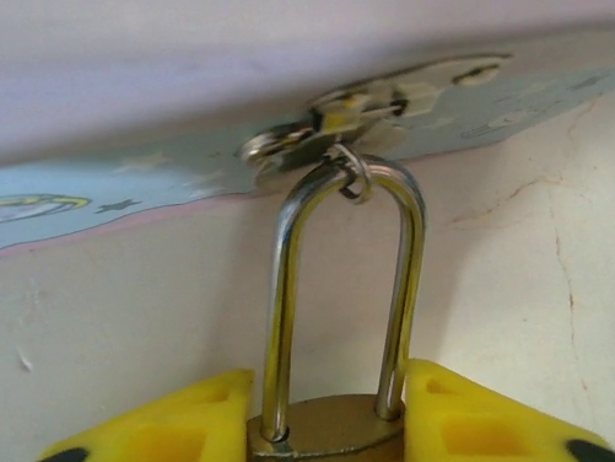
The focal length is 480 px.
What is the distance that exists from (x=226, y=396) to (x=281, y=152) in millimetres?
43

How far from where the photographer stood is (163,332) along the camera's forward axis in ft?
0.313

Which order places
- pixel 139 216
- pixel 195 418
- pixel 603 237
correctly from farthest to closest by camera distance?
pixel 603 237, pixel 139 216, pixel 195 418

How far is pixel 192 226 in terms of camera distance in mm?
100

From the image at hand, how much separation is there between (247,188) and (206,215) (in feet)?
0.037

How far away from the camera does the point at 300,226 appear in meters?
0.068

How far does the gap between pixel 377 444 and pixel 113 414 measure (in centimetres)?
4.8

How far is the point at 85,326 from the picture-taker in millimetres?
91

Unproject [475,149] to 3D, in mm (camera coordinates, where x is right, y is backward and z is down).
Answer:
(46, -130, -22)

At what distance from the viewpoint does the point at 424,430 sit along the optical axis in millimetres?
67

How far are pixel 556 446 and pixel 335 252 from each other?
6.0 centimetres

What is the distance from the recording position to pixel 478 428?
0.071 meters

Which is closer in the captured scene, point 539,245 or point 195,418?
point 195,418

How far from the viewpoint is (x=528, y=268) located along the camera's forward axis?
131mm

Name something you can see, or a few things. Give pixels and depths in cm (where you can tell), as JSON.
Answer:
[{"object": "blue tin", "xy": [46, 214]}, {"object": "padlock", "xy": [318, 450], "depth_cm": 7.7}]

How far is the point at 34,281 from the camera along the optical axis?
0.089 metres

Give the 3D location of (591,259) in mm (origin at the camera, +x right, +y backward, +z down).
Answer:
(84, -140, 9)

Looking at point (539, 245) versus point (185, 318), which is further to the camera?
point (539, 245)
